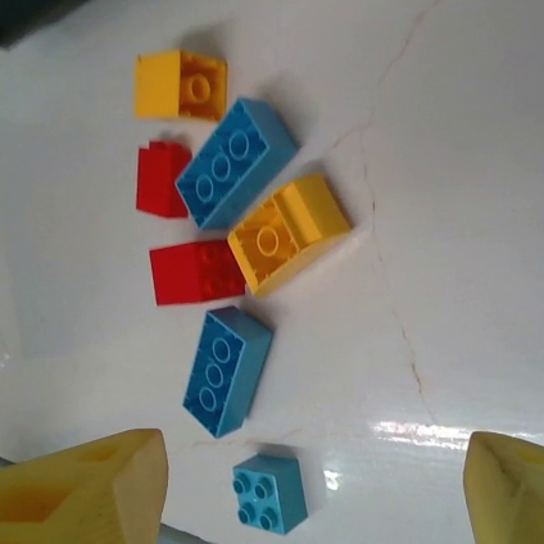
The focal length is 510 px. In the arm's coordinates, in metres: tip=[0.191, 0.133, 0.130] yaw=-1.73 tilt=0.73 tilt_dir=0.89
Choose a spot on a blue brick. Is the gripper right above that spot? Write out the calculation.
Blue brick: at (250, 146)
Where the gripper would land: (512, 333)
Gap right in the picture ≈ -0.114 m
Gap up in the picture ≈ 0.074 m
Picture right, in the arm's axes = (cos(yaw), sin(yaw)) = (cos(-1.73), sin(-1.73)) = (-0.159, -0.987)
Picture up, in the arm's axes = (-sin(yaw), cos(yaw)) = (0.987, -0.159)
Move = gap right × picture right + gap up × picture up = -0.114 × (-0.159, -0.987) + 0.074 × (0.987, -0.159) = (0.091, 0.101) m
Goal = tip + move = (0.191, 0.133) + (0.091, 0.101) = (0.282, 0.234) m
Distance to move = √(0.091² + 0.101²) = 0.136 m
Lined up (within 0.02 m)? 0.136 ≥ 0.02, so no
